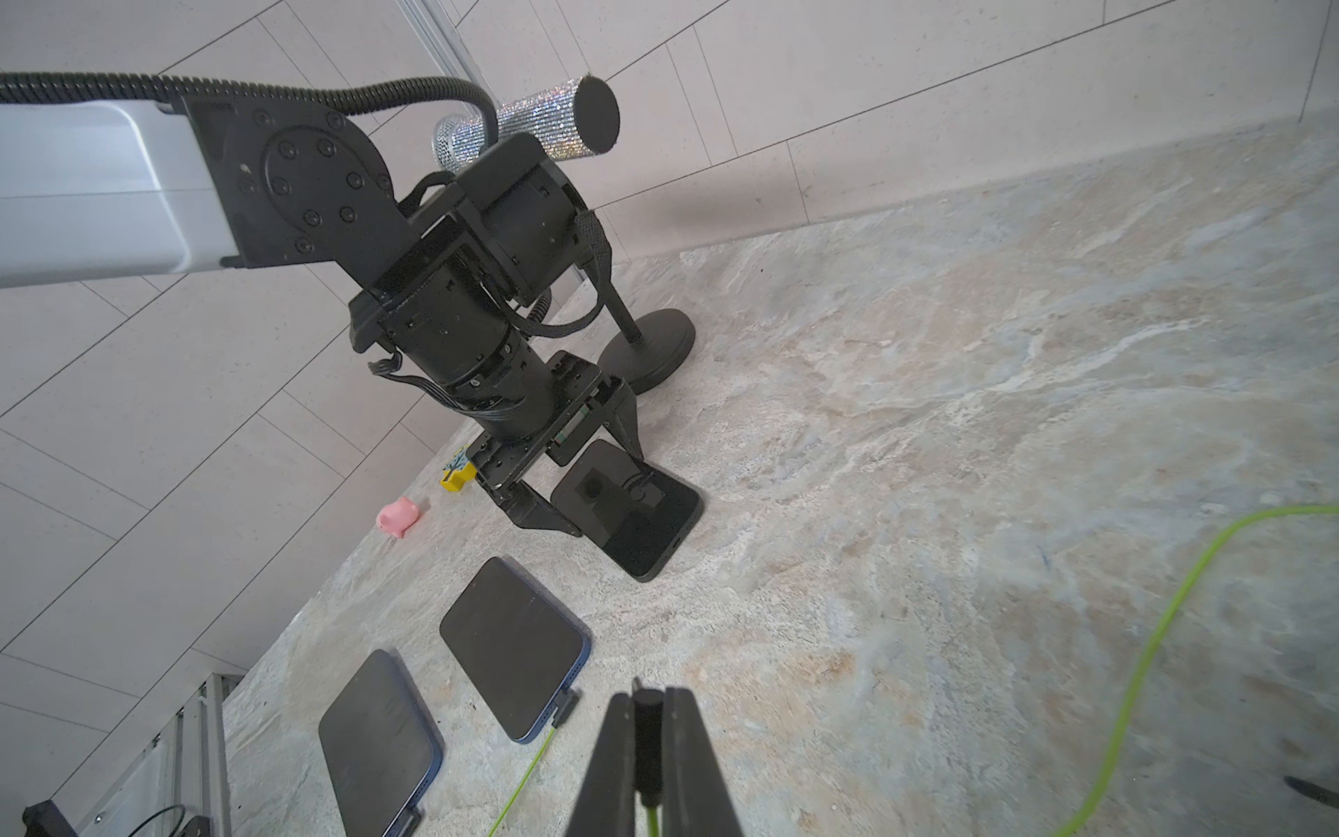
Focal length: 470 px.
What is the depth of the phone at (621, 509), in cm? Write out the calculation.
Actual size: about 7.1 cm
Opposite edges: (596, 543), (655, 467)
Apparent size = sqrt((655 - 596)^2 + (543 - 467)^2) = 96 px
Distance = focal length * actual size / apparent size = 470 * 7.1 / 96 = 34.8 cm
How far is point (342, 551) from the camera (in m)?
0.644
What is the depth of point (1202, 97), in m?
0.300
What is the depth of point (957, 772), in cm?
18.2
